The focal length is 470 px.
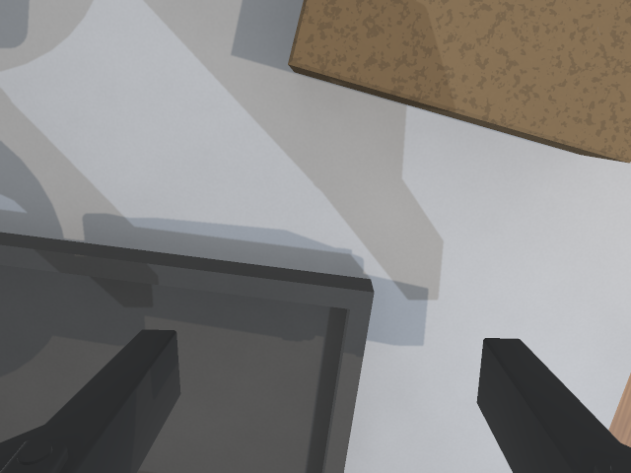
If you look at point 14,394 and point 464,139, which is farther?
point 14,394

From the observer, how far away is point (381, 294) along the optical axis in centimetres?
13.9

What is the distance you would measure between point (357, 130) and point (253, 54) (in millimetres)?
34

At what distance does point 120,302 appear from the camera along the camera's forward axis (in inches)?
5.45

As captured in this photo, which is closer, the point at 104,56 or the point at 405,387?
the point at 104,56

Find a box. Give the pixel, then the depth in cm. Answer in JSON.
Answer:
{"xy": [484, 63], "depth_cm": 10.0}

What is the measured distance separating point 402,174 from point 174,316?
0.078 m

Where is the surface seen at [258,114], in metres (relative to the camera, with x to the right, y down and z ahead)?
(-0.015, -0.033, 0.127)

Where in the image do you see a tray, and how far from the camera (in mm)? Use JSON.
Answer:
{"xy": [227, 348], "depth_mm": 141}

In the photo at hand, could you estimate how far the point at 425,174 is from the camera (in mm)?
130

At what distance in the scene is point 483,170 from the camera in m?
0.129

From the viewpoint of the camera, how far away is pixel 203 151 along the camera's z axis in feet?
0.425

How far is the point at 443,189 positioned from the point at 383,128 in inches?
0.94

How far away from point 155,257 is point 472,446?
0.116 m

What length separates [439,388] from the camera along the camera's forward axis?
146mm

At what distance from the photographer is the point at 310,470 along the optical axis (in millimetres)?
152

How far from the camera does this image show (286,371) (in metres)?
0.143

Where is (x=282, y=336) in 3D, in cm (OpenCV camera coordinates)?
(-1.0, 3.0, 14.0)
